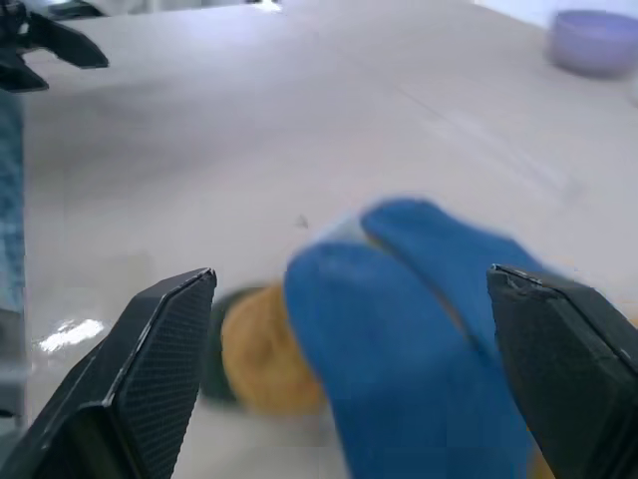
Quick one: depth of the spot at pixel (181,351)?
A: 125 millimetres
B: 79 millimetres
Answer: B: 79 millimetres
The spot at pixel (373,103) closer than the spot at pixel (491,294)?
A: Yes
B: No
Answer: B: No
I'd like to know the distance between the spot at pixel (191,401) and the spot at pixel (491,294).
A: 75 millimetres
B: 159 millimetres
C: 338 millimetres
D: 719 millimetres
Answer: A: 75 millimetres
